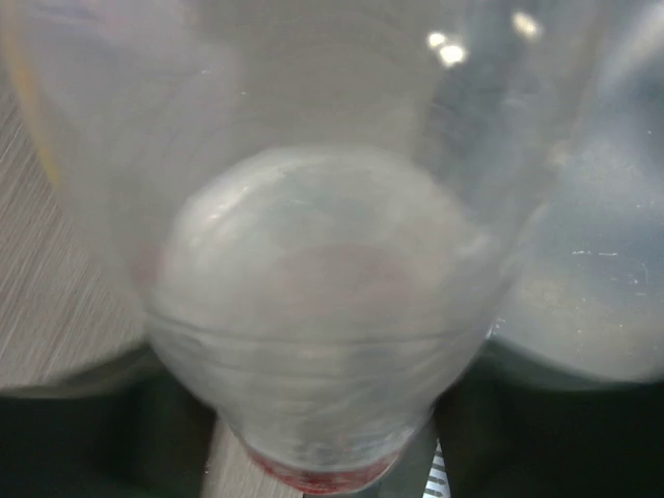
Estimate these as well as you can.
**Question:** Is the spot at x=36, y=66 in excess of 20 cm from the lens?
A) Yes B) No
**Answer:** A)

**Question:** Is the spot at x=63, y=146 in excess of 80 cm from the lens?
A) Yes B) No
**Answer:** B)

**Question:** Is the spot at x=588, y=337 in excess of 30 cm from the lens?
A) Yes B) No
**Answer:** A)

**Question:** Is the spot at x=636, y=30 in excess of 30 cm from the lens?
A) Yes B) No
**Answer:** A)

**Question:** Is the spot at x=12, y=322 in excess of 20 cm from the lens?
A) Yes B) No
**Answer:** A)

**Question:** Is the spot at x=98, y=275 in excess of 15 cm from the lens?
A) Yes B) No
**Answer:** A)

